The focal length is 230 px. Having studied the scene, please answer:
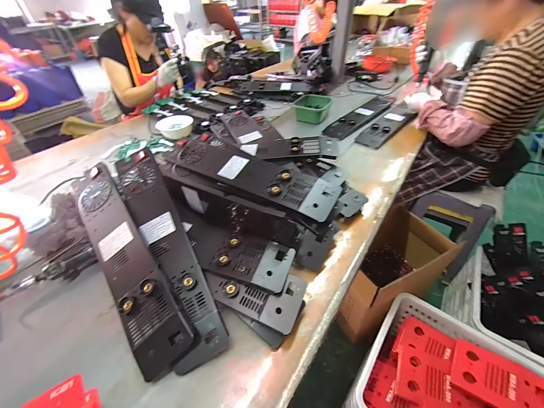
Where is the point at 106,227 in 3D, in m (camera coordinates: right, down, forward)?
(-0.360, 0.052, 0.508)

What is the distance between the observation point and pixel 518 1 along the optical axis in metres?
0.668

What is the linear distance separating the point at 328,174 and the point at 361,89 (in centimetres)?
116.5

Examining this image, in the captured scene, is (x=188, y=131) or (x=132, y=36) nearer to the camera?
(x=188, y=131)

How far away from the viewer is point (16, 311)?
47.8cm

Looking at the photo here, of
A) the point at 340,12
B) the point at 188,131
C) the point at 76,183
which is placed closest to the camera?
the point at 76,183

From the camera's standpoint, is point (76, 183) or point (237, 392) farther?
point (76, 183)

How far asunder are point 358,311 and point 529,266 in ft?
2.249

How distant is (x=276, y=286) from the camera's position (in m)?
0.409

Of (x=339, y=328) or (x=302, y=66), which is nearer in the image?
(x=339, y=328)

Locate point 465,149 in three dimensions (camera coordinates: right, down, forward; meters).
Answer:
(0.762, -0.215, 0.917)

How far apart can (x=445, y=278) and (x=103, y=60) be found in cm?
209.0

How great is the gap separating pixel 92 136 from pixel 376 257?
145.3cm

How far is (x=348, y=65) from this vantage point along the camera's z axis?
1770mm

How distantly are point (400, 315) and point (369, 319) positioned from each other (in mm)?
165

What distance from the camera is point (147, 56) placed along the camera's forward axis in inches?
52.10

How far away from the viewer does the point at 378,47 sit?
1.743 metres

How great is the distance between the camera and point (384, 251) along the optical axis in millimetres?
1222

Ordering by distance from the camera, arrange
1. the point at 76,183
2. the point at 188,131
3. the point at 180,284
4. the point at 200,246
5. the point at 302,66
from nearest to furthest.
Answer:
the point at 180,284 → the point at 200,246 → the point at 76,183 → the point at 188,131 → the point at 302,66

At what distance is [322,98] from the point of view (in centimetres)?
112.1

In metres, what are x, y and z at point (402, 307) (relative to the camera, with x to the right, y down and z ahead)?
(0.529, 0.416, 0.942)

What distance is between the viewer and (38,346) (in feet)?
1.739

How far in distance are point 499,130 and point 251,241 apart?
36.36 inches
